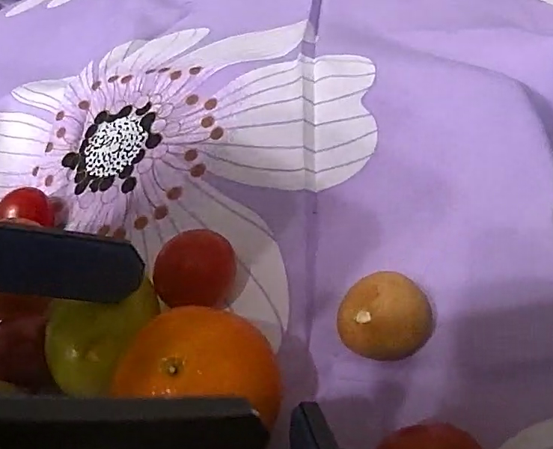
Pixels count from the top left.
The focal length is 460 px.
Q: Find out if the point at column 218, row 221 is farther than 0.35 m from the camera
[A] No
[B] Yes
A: A
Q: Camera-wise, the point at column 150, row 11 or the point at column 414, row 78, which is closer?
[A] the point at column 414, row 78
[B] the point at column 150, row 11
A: A
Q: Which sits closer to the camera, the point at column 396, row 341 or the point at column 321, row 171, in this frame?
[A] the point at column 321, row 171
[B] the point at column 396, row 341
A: B
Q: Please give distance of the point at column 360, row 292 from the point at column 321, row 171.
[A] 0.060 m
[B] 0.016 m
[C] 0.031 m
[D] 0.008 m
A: A
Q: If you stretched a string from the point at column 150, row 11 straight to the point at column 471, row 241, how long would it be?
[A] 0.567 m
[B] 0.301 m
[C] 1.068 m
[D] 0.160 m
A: B
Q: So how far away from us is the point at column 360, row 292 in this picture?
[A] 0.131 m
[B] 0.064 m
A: A
